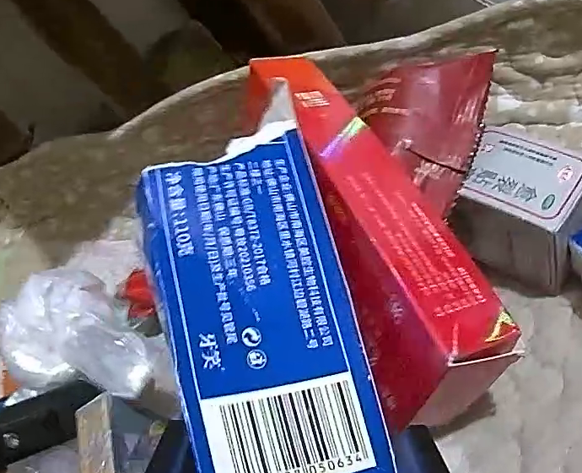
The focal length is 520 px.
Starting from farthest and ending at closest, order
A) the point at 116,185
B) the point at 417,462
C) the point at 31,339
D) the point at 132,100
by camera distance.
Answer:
the point at 116,185, the point at 132,100, the point at 31,339, the point at 417,462

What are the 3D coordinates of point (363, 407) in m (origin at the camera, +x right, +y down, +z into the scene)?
(0.016, 0.036, 0.106)

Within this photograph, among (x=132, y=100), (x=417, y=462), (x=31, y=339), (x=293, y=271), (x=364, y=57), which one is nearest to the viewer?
(x=417, y=462)

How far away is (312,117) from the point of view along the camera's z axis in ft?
0.531

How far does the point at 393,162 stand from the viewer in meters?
0.149

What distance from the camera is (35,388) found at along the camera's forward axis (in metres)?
0.142

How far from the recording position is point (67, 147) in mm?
313

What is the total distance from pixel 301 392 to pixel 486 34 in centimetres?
16.2

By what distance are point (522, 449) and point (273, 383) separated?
0.259 feet

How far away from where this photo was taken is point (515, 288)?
0.162 m

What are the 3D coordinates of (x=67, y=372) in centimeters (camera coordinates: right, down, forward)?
(-6.7, 3.9, 14.1)

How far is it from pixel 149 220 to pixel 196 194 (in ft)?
0.044

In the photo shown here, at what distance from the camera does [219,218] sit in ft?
0.417

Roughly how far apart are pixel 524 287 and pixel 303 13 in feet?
0.480

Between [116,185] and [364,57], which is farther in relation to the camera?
[116,185]

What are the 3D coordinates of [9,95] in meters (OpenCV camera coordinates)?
(-0.195, -0.103, 0.316)

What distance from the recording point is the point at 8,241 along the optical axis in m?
0.439

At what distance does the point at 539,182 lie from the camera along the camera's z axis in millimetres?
143

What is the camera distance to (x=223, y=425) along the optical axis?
0.101 m

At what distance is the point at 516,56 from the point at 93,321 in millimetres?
187

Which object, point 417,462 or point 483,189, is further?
point 483,189

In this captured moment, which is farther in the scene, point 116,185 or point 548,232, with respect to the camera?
point 116,185

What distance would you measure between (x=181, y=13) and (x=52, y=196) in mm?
202
